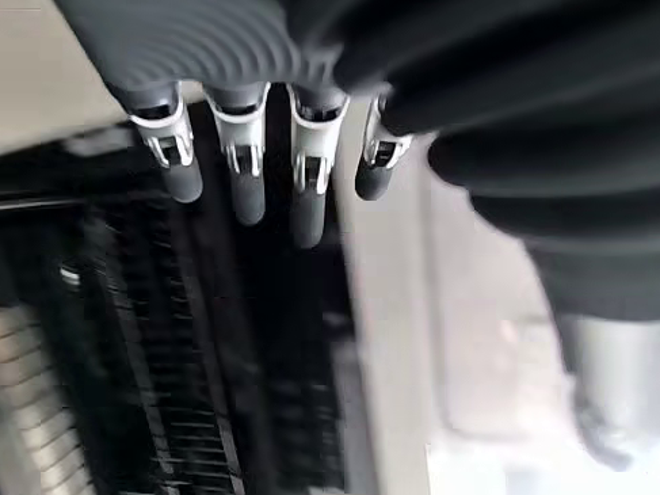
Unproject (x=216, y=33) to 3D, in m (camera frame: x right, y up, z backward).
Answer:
(-0.019, 0.035, -0.076)

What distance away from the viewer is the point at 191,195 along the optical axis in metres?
0.140

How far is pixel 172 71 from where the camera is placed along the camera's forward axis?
0.084 m

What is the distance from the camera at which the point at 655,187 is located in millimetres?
102

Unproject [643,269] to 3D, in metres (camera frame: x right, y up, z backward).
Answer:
(0.096, -0.007, -0.136)

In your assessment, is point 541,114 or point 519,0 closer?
point 519,0

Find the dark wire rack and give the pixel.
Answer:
(140, 398)

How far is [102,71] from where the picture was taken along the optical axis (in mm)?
84

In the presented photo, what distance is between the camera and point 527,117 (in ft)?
0.320

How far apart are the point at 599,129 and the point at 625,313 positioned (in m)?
0.096

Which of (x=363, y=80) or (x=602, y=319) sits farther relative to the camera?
(x=602, y=319)

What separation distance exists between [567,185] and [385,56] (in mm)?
60

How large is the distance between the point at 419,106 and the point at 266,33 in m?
0.028

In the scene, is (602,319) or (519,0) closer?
(519,0)

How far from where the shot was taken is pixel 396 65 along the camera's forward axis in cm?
7.0

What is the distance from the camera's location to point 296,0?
0.068 metres

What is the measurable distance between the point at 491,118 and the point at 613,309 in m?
0.120

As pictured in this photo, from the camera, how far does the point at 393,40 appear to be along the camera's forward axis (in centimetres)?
6.6
